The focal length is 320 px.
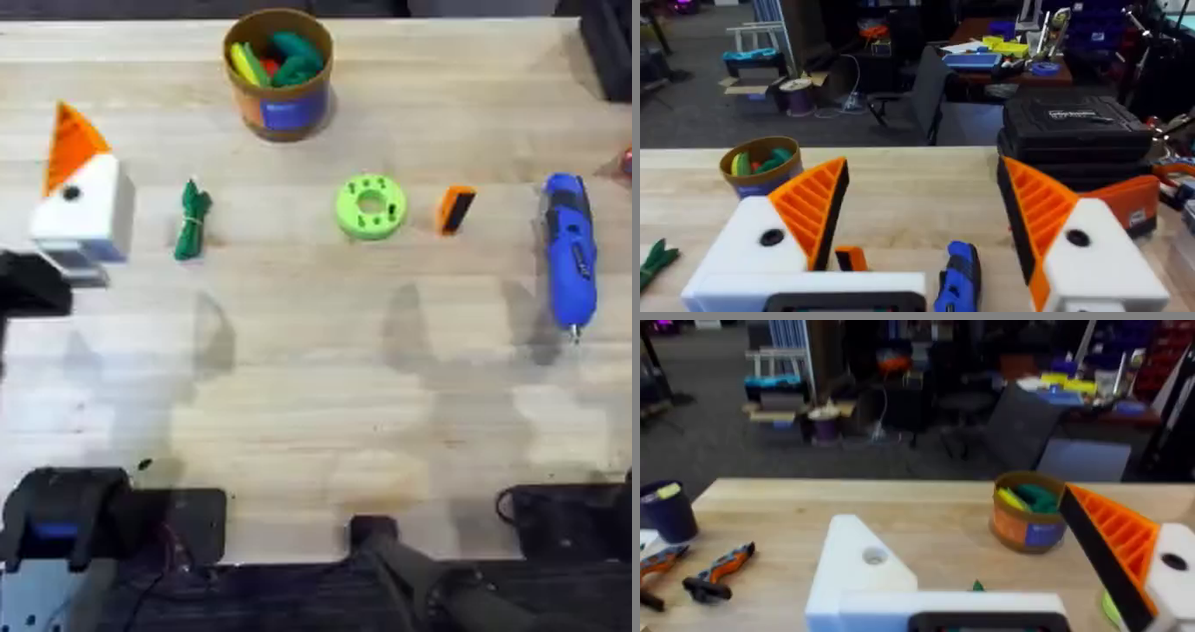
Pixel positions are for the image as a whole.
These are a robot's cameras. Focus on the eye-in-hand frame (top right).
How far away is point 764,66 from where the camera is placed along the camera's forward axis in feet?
10.54

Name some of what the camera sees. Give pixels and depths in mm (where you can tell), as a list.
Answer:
- cluttered bench [1013,56]
- dark swivel chair [922,95]: 1520 mm

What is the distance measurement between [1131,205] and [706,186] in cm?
78.0

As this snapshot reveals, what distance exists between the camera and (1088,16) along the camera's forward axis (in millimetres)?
3278

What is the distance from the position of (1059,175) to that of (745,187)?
1.786 ft

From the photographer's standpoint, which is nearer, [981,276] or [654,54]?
[981,276]

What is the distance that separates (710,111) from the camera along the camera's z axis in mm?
3341

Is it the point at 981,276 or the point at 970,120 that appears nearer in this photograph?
the point at 981,276

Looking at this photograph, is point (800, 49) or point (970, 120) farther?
point (800, 49)

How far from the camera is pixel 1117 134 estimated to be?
0.53 m

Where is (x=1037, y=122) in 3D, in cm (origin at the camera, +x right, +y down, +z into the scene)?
(20.9, -5.1, 57.0)

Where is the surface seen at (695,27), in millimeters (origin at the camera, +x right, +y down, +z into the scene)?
(-4113, -2265, 5776)

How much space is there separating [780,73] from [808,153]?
9.489 ft

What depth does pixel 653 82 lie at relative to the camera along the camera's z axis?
4.02 meters

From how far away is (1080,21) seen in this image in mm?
3319

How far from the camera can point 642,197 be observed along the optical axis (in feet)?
2.11

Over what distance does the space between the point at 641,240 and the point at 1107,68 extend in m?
4.07

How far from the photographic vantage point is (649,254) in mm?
490
